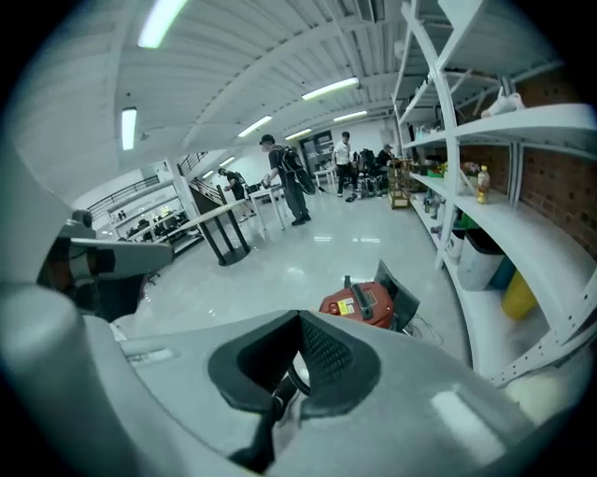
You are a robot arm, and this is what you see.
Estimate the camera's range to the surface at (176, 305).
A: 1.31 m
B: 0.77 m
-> A: 1.31 m
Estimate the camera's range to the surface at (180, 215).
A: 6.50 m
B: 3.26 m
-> B: 3.26 m
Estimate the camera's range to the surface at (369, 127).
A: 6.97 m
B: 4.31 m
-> B: 4.31 m
